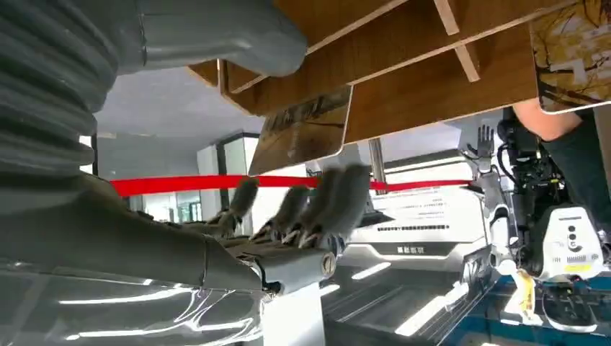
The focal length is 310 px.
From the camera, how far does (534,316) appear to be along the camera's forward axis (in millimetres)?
1559

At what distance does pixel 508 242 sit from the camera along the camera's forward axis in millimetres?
1582

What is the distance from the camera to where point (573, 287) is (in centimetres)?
152.7

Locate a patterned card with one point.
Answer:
(305,130)

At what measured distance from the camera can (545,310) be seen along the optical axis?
1520mm
